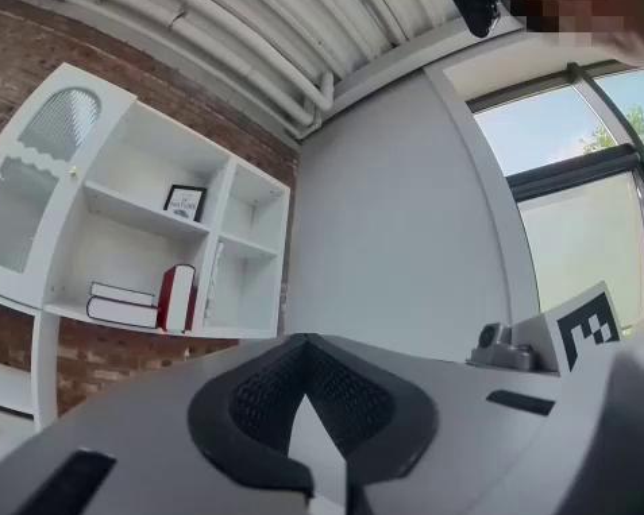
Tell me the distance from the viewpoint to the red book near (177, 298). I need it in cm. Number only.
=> 42.6
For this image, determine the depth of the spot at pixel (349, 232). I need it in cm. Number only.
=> 103.3
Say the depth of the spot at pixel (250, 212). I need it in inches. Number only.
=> 38.8
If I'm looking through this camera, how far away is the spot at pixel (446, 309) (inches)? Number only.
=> 27.5
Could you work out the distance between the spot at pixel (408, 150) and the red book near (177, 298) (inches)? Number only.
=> 44.6
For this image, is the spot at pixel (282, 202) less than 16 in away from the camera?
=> no
